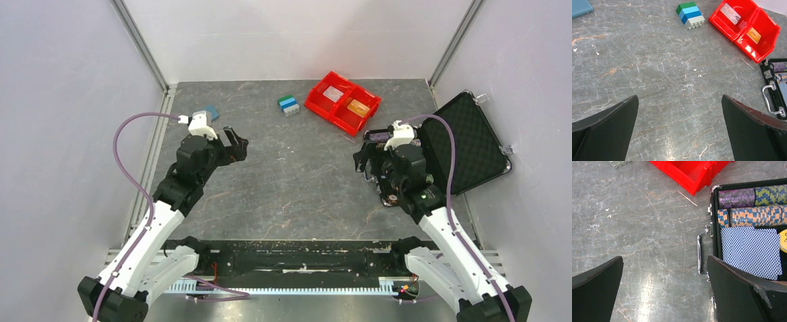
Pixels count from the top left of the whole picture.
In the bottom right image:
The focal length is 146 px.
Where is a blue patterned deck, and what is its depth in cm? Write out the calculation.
Position in the image: (751, 252)
Edges: (723, 255), (780, 252)
Size in pixels = sqrt((780 - 723)**2 + (255 - 252)**2) = 57 px
Real size ~ 10.2 cm
Distance from the camera = focal length * real size / size in pixels = 146 * 10.2 / 57 = 26.1 cm
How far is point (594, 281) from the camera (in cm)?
9.0
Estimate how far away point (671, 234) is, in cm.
35.1
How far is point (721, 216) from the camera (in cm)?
28.6
